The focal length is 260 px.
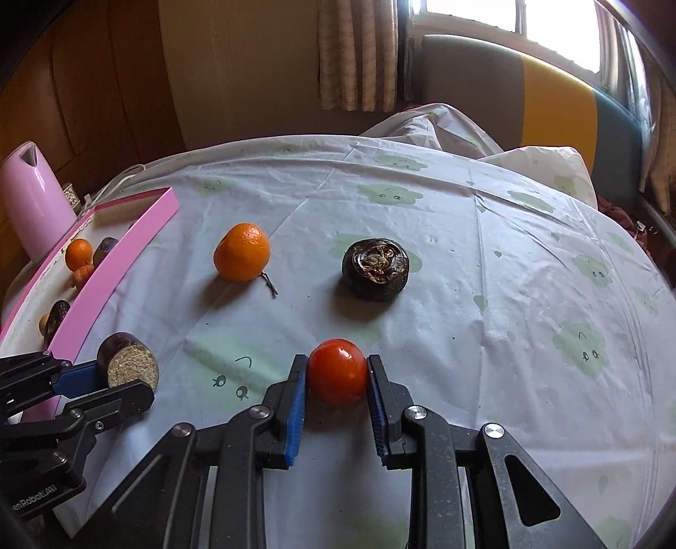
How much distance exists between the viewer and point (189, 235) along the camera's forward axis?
218mm

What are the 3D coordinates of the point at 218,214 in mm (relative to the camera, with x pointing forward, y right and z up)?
(239, -121, 82)

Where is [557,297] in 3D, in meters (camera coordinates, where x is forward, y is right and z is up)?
(0.147, 0.172, -0.002)

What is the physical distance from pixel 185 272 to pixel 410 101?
1.082m

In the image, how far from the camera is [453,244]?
7.47 inches

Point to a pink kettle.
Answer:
(33, 202)

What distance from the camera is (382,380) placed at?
0.321ft

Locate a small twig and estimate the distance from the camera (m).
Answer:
(269,283), 0.170 m

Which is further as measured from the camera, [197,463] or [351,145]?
[351,145]

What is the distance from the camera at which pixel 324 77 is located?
759 mm

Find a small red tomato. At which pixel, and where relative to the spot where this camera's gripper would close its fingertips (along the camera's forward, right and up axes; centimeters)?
(336, 372), offset (-2.7, -0.1, 0.5)

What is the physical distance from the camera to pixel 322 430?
0.105 meters

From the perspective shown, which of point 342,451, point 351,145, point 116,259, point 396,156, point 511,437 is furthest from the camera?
point 351,145

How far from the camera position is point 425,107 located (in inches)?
21.49

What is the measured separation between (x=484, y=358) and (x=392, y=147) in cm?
33.3

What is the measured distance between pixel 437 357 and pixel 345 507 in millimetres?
88

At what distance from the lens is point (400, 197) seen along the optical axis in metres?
0.239

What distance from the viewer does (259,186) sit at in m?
0.272

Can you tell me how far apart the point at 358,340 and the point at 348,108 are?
3.249ft

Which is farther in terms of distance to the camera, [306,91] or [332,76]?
[306,91]
